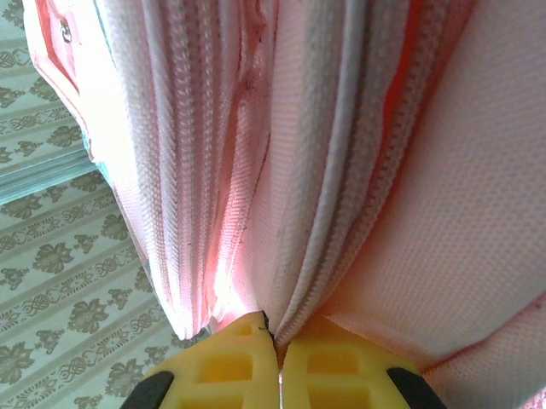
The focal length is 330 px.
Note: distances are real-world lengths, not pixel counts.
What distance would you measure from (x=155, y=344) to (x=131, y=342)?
4.6 cm

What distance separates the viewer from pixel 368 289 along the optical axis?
0.072 m

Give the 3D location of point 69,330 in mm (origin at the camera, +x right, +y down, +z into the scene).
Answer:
(-391, 239, 625)

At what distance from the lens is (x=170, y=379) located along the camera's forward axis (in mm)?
60

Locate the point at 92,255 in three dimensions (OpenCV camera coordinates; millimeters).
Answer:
(-388, 108, 702)

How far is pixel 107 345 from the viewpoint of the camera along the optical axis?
63.6 centimetres

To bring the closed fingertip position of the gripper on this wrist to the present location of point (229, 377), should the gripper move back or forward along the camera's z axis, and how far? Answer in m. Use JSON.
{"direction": "back", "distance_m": 0.024}

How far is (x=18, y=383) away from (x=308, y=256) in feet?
2.405

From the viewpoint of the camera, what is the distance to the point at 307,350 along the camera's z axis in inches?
2.77

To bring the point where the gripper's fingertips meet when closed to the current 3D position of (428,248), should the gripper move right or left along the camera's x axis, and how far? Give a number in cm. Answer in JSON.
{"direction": "right", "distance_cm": 2.6}

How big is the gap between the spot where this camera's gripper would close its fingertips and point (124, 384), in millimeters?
669

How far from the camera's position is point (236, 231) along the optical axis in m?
0.089

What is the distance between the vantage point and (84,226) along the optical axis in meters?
0.723

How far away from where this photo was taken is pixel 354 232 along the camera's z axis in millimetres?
65

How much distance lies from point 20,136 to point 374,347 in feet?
2.539

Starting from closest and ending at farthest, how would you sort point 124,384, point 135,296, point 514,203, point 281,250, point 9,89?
point 514,203 < point 281,250 < point 9,89 < point 124,384 < point 135,296

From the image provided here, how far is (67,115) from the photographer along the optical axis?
65.7 centimetres

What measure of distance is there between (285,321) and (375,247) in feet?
0.088

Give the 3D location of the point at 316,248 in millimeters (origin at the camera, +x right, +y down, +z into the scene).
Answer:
(8, 8, 64)

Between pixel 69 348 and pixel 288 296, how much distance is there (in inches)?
27.88

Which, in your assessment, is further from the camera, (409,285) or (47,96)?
(47,96)

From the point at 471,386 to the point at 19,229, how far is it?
830 millimetres

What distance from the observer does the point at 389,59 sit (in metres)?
0.048

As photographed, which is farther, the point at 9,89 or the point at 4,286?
the point at 4,286

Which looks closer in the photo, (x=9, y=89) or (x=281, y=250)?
(x=281, y=250)

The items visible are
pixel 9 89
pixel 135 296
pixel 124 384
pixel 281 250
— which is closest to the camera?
pixel 281 250

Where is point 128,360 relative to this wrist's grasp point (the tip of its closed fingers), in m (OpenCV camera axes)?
(-0.285, 0.267, 0.543)
